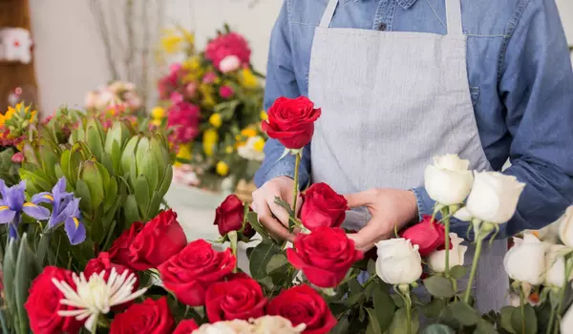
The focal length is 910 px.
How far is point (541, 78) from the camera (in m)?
1.230
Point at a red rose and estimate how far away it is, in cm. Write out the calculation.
Position in the image: (196, 271)
Endpoints: (166, 287), (230, 251)
Size in pixels = √((230 - 166)² + (287 - 251)²) = 73 px
Physical size ≈ 6.9 cm
Distance from the camera = focal length · physical size / size in pixels = 910 · 6.9 / 73 = 86.0 cm
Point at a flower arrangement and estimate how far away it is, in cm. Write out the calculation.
Position in the image: (212, 110)
Endpoints: (191, 33), (218, 184)
Size in pixels = √((218 - 191)² + (184 - 33)²) = 153 px
Physical size ≈ 46.4 cm
Distance from the camera = focal length · physical size / size in pixels = 910 · 46.4 / 153 = 276.0 cm
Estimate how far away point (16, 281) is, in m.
0.906
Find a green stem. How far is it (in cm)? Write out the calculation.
Position in the image: (474, 269)
Endpoints: (466, 302), (480, 236)
Size in pixels = √((480 - 466)² + (302 - 236)²) = 67 px
Physical size ≈ 6.7 cm
Distance from the camera = focal length · physical size / size in pixels = 910 · 6.7 / 67 = 91.0 cm
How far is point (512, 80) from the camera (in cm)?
126.2
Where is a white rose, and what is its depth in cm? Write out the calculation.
Position in the image: (492, 198)
Endpoints: (457, 218), (524, 183)
Size in pixels = √((524 - 457)² + (218 - 183)²) = 76 px
Physical size ≈ 6.9 cm
Distance from the camera = focal length · physical size / size in pixels = 910 · 6.9 / 76 = 82.6 cm
